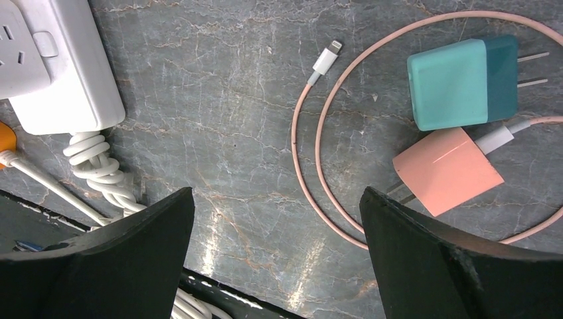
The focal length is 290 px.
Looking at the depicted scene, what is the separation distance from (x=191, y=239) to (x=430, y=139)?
21.9 cm

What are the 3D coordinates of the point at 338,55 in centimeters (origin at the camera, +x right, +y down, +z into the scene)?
(3.6, -6.4, 17.5)

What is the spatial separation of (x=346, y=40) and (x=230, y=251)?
0.659ft

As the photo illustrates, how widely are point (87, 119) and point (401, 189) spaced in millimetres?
228

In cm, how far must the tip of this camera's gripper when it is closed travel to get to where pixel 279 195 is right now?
7.8

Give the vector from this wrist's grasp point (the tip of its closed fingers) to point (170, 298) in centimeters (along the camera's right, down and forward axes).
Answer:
(-4.3, 3.9, -3.4)

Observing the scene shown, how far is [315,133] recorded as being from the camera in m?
0.20

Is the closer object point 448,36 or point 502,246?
point 502,246

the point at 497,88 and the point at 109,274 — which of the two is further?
the point at 497,88

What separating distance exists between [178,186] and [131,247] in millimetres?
169

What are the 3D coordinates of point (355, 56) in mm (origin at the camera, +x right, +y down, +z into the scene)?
(46, -63, 173)

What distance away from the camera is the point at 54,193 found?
29.6 centimetres

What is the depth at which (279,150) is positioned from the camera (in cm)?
21.1

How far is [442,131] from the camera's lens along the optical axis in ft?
0.53

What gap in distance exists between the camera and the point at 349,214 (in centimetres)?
21.7

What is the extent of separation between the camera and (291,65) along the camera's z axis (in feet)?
0.60

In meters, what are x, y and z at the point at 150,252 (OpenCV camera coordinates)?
(-0.044, 0.031, 0.097)

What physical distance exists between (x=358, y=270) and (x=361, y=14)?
0.625 ft

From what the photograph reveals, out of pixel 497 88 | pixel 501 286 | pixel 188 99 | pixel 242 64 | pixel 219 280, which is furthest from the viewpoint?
pixel 219 280

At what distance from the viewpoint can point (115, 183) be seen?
24.1 centimetres

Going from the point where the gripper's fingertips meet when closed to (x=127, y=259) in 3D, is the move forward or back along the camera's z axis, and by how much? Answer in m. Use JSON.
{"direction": "back", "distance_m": 0.067}

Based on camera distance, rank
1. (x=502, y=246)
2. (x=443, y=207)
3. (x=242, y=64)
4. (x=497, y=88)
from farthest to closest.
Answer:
(x=242, y=64)
(x=443, y=207)
(x=497, y=88)
(x=502, y=246)

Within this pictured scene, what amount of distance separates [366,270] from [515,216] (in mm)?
110

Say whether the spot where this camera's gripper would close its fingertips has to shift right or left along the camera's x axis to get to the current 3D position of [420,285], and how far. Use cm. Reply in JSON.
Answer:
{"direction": "right", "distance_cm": 4.4}

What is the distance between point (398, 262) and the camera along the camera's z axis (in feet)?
0.34

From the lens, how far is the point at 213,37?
0.621 feet
